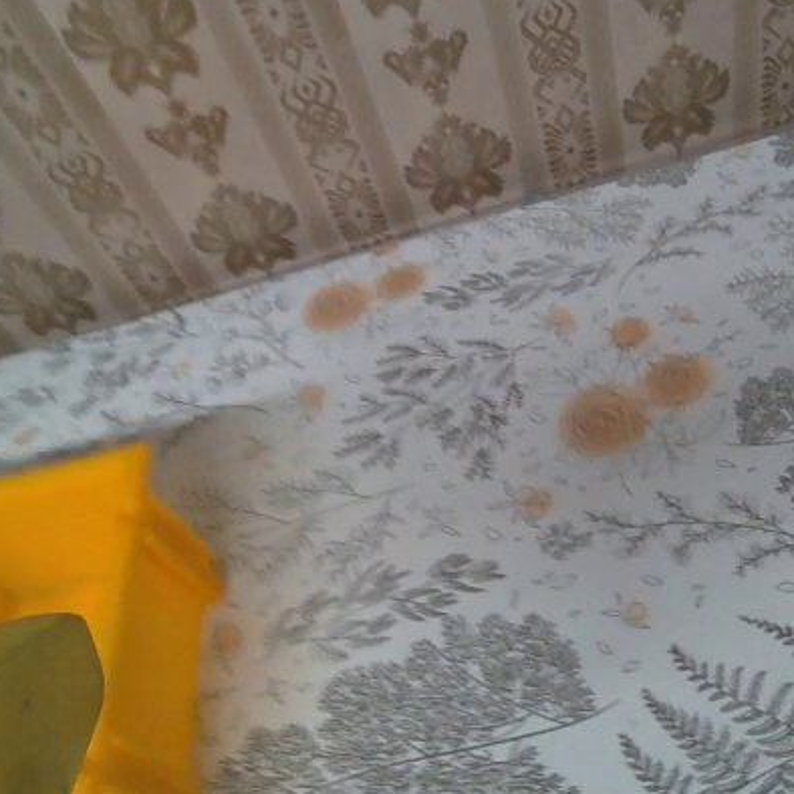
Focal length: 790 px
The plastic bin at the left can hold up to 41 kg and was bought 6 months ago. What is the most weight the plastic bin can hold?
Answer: 41 kg
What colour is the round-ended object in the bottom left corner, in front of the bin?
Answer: olive green
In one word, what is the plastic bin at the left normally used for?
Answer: storage
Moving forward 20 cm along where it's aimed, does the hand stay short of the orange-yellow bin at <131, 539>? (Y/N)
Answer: N.
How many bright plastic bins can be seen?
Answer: one
